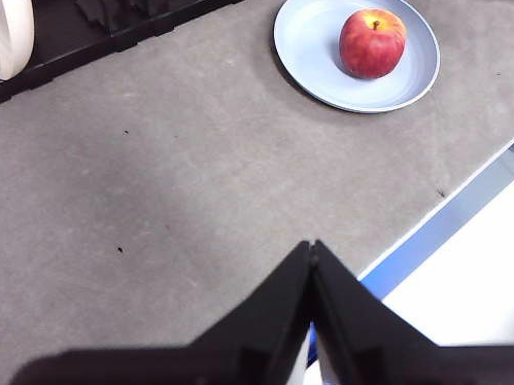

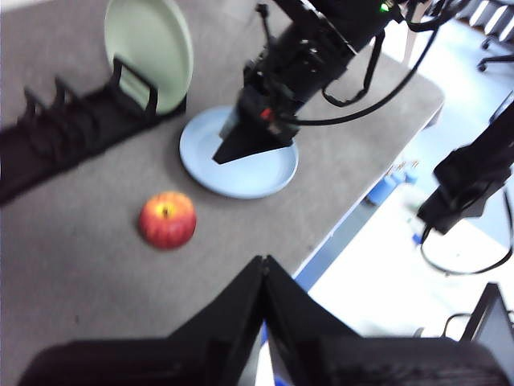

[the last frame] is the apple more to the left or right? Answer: left
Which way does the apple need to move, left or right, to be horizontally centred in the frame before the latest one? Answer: left
